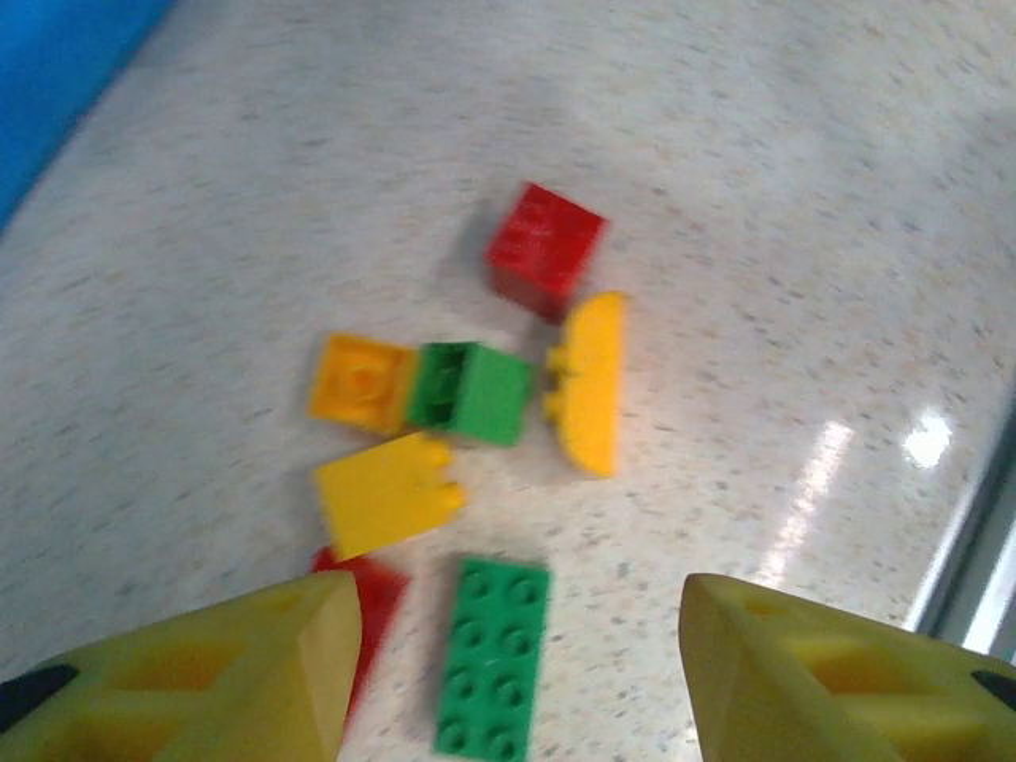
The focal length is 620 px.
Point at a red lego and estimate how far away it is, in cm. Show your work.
Pixel: (542, 250)
Endpoints: (517, 300), (567, 201)
Apparent span = sqrt((567 - 517)**2 + (300 - 201)**2) = 111 px
Physical span ~ 4.0 cm
Depth = focal length * physical span / apparent span = 620 * 4.0 / 111 = 22.3 cm
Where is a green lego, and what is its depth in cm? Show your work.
Pixel: (492, 665)
Endpoints: (448, 654), (537, 668)
Apparent span = sqrt((537 - 448)**2 + (668 - 654)**2) = 90 px
Physical span ~ 3.0 cm
Depth = focal length * physical span / apparent span = 620 * 3.0 / 90 = 20.7 cm
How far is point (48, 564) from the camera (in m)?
0.230
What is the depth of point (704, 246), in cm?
24.4
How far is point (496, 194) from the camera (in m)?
0.250
